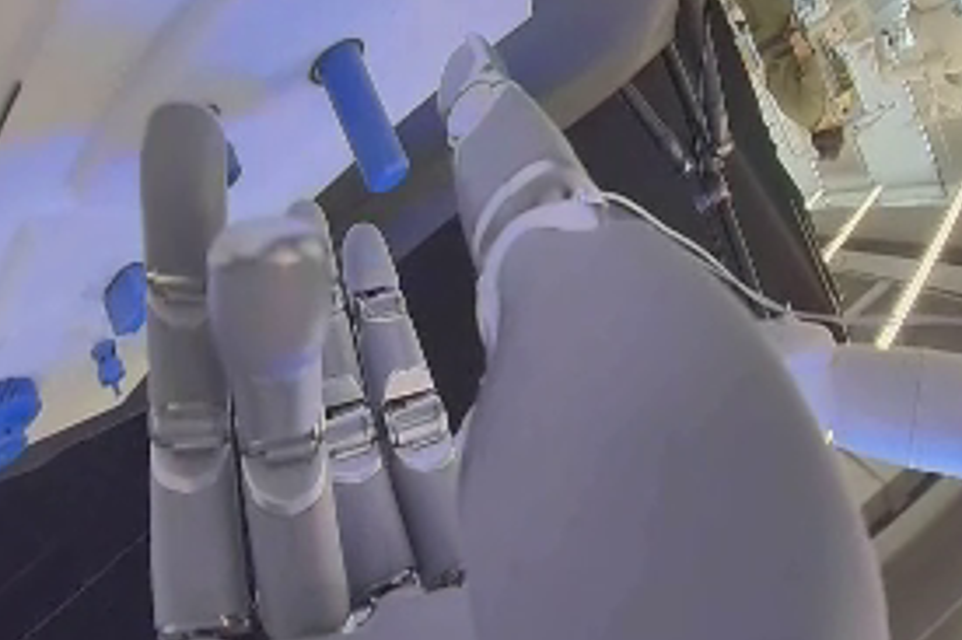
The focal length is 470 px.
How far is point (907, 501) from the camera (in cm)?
267.9
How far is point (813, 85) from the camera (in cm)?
245.3
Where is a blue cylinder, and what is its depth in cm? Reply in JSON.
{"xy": [383, 162], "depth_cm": 14.6}
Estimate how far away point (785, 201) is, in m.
1.496
